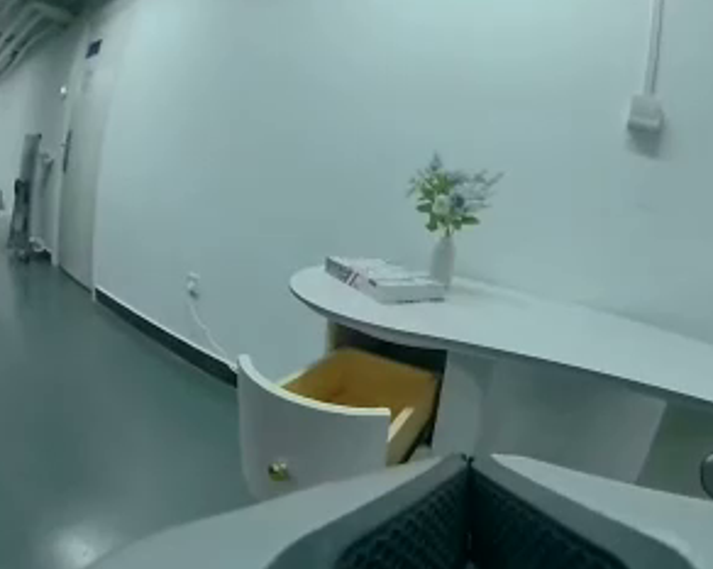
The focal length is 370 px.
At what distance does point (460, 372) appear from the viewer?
0.664 meters

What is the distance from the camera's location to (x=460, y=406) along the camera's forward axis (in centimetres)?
67.7

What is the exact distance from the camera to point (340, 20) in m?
1.264

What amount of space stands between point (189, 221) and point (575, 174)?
167.6 cm

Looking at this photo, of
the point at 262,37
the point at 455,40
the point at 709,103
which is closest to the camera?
the point at 709,103

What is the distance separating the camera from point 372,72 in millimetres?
1204

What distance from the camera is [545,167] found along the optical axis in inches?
36.54

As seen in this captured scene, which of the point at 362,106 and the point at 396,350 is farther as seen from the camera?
the point at 362,106

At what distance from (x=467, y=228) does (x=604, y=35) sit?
73.2 cm

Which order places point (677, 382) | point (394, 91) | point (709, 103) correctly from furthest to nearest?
1. point (394, 91)
2. point (709, 103)
3. point (677, 382)

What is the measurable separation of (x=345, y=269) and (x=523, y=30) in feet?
3.002

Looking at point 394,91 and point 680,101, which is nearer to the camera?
point 680,101

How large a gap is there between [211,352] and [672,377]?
180.9 centimetres

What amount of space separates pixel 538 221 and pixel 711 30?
816 mm

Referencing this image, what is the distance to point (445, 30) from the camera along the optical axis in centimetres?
104.9

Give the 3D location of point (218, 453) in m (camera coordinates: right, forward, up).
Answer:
(-0.512, 1.283, -0.591)

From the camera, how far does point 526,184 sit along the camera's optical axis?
0.963 meters

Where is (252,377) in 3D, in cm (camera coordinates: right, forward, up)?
(-14.1, 50.1, -12.3)

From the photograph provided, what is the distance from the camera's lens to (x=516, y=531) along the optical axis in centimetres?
7.6

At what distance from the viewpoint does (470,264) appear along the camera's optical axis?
3.530ft

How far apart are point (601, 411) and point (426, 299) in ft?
1.530

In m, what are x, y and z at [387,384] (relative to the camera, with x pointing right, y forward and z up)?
(0.058, 0.752, -0.207)

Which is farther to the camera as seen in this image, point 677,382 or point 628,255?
point 628,255
